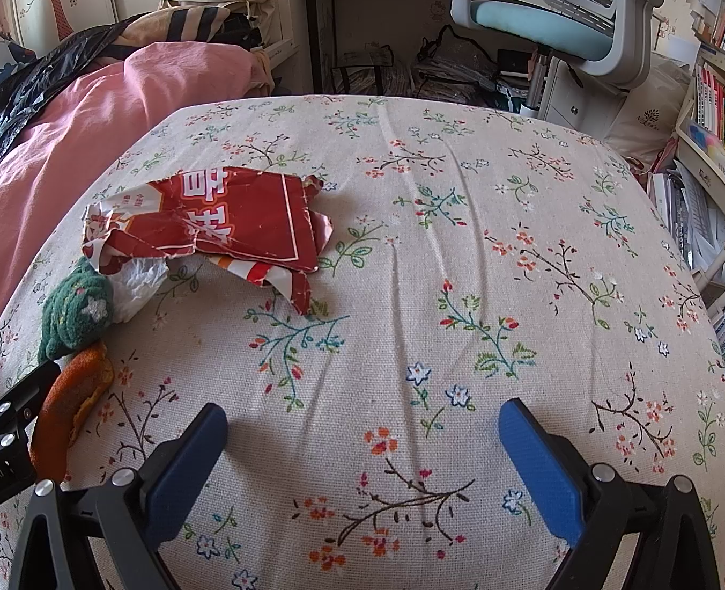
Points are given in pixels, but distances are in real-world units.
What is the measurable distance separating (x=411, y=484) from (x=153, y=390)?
0.358 ft

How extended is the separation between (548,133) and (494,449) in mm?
282

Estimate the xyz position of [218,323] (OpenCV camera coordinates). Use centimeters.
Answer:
(-6.3, 1.2, 13.6)

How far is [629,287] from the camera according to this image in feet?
0.488

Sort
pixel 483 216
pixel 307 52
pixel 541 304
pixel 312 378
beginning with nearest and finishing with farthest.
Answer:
pixel 312 378, pixel 541 304, pixel 483 216, pixel 307 52

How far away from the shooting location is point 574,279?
15.1cm

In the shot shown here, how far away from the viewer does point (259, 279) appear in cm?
12.6

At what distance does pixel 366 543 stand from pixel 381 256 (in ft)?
0.402

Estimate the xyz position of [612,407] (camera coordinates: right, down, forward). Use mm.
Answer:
(110, 47, 109)

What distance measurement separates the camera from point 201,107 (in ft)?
0.955

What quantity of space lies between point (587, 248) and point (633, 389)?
0.089 metres

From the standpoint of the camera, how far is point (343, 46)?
117.4 centimetres

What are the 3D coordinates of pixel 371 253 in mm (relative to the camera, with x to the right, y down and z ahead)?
(4, -20, 160)

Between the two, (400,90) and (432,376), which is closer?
(432,376)

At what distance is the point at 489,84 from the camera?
1.073m

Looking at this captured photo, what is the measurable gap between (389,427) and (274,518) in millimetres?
52

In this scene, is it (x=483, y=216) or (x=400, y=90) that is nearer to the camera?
(x=483, y=216)

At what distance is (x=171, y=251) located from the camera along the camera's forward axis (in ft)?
0.383

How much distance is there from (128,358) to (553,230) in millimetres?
238

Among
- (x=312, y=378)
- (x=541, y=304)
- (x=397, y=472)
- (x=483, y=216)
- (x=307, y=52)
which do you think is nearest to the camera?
(x=397, y=472)

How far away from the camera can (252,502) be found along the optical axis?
0.304 feet

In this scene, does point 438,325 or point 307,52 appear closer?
point 438,325

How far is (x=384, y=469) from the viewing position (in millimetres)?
101
